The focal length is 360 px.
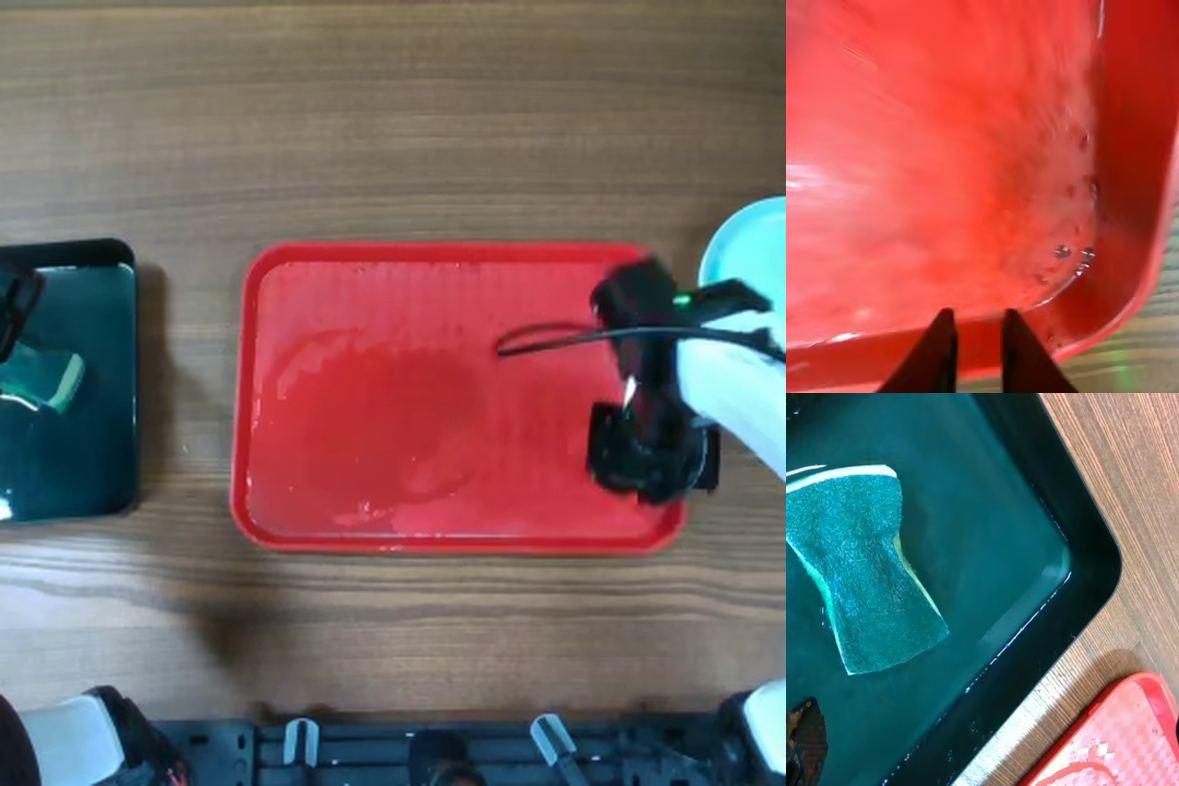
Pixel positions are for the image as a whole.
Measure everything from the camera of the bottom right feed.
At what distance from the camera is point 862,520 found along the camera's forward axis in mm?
155

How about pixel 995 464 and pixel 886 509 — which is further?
pixel 995 464

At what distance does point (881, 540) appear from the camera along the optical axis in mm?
162

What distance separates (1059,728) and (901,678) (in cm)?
14.6

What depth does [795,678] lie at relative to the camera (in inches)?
7.21

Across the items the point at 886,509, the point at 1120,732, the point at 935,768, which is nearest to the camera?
the point at 886,509

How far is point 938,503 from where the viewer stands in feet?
0.648

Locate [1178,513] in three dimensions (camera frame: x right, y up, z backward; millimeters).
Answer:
(169, 66, -296)

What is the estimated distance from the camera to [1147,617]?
0.998 feet

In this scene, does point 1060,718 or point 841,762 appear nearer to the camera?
point 841,762

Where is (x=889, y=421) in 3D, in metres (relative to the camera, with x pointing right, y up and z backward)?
(-0.046, 0.083, -0.178)

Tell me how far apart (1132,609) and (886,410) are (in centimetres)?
23.5

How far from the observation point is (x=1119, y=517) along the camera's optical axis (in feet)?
0.870

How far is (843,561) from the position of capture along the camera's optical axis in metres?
0.157

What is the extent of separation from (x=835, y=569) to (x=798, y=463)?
5.3cm

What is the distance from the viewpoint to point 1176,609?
1.058 ft

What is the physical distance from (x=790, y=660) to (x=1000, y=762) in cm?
16.5
